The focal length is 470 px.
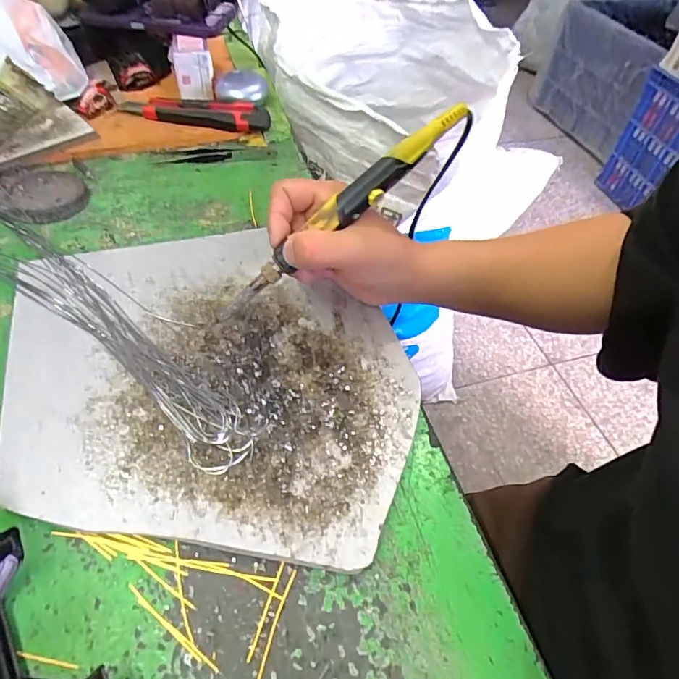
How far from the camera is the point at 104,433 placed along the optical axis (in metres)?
0.279

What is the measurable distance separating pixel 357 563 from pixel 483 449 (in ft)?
2.998

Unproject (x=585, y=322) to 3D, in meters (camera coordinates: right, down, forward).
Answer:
(0.187, -0.013, 0.355)

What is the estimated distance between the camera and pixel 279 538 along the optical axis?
0.816ft

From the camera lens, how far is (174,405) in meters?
0.293

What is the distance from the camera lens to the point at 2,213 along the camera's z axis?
1.352 ft

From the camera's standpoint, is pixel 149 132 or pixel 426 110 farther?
pixel 426 110

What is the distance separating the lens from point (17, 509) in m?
0.248

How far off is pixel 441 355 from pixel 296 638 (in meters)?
0.836

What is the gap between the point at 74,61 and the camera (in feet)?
1.660

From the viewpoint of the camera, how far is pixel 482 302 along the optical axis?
13.50 inches

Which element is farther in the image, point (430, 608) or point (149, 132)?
point (149, 132)

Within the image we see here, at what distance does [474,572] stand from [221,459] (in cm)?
15.5

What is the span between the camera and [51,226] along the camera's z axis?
41.0 cm

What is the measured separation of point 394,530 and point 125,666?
14.6cm

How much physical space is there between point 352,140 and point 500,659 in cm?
48.3

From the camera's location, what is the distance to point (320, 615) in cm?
23.8

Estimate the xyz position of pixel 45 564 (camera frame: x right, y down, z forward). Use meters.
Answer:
(-0.153, 0.117, 0.243)

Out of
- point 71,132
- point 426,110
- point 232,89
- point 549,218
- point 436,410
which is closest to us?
point 71,132

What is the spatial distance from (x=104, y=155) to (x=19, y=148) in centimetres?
7.6

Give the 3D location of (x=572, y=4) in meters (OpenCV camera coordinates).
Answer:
(0.932, -1.336, 1.862)

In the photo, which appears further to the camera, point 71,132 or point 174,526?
point 71,132

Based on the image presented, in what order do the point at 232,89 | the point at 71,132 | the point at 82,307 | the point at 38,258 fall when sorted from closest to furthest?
the point at 82,307 < the point at 38,258 < the point at 71,132 < the point at 232,89
